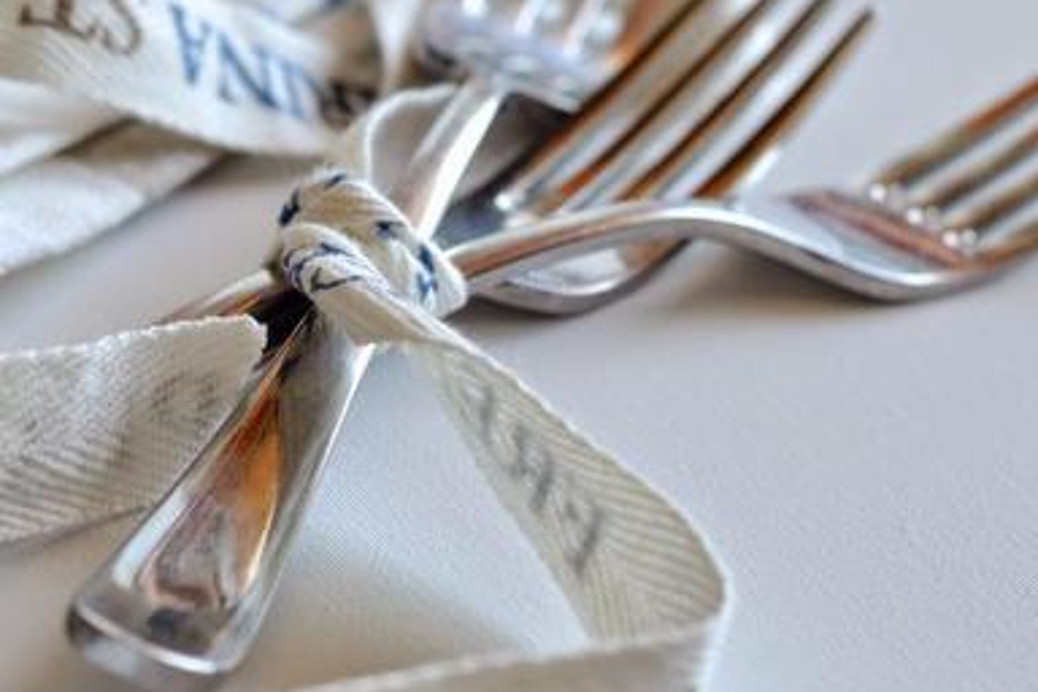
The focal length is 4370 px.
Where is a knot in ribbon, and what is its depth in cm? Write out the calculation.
Position in the image: (360, 252)
Edges: (285, 206), (460, 306)
Span in the image = √((460 - 285)² + (306 - 206)²) = 202 px
Real span ≈ 2.4 cm
Depth = focal length · real span / span in the image = 4370 · 2.4 / 202 = 51.9 cm
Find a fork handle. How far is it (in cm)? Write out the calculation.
Position in the image: (252, 477)
Edges: (128, 677), (490, 87)
Span in the image = √((490 - 128)² + (677 - 87)²) = 692 px
Real span ≈ 7.8 cm
Depth = focal length · real span / span in the image = 4370 · 7.8 / 692 = 49.3 cm
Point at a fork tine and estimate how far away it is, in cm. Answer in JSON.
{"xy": [658, 109], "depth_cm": 58.7}
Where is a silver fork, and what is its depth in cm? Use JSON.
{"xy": [506, 47], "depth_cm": 60.4}
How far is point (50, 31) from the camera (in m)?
0.565
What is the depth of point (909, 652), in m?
0.508
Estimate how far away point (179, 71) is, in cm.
57.5
